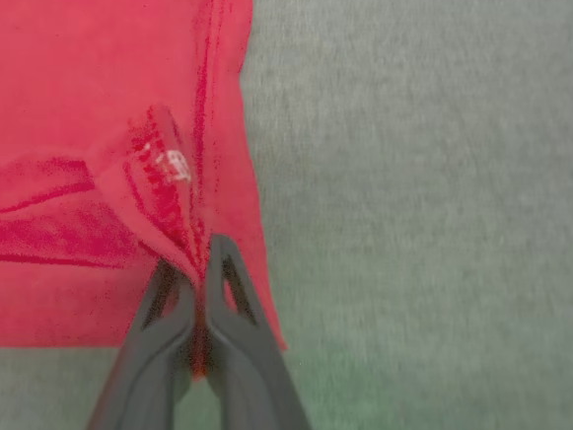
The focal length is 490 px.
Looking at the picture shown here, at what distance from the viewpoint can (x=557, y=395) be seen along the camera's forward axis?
0.153 metres

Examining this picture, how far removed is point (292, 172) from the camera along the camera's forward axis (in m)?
0.166

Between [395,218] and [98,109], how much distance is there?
0.338 ft

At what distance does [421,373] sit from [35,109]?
0.144 m

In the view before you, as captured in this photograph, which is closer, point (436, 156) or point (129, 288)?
point (129, 288)

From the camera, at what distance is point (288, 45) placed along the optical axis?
0.185 metres

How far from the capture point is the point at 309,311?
0.151m

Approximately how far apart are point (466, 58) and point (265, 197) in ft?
0.317

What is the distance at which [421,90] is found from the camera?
7.29 inches

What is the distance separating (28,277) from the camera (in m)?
0.130

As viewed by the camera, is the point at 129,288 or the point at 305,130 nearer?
the point at 129,288

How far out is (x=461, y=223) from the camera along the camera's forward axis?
167 millimetres

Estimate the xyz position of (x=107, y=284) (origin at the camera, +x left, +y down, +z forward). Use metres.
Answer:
(0.050, 0.020, 0.131)

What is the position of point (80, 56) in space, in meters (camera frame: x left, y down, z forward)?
(0.075, -0.058, 0.164)

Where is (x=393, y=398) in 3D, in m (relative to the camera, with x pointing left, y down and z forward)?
(-0.028, 0.050, 0.146)

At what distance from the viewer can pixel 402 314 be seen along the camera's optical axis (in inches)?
6.08

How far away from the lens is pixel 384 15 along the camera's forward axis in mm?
198

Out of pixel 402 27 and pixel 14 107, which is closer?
pixel 14 107

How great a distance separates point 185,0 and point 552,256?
0.151 m

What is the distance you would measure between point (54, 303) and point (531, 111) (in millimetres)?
172
